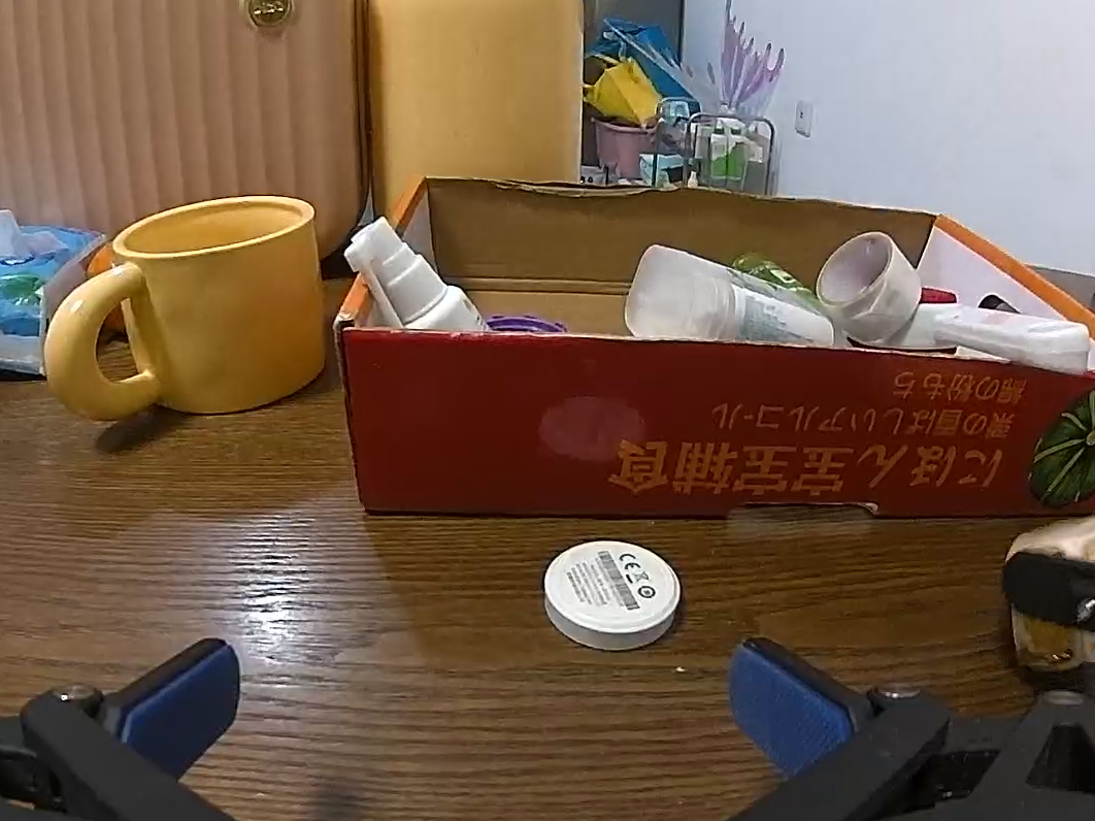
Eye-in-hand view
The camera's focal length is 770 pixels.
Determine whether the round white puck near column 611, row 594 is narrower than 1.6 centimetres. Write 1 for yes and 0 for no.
0
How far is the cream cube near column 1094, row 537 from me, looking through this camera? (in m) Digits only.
0.171
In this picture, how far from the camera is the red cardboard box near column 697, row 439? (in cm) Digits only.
24.2
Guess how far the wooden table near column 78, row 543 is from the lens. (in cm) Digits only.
25.0
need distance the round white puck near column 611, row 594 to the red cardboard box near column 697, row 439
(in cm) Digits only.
6.0
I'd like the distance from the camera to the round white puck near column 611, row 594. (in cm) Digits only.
22.0
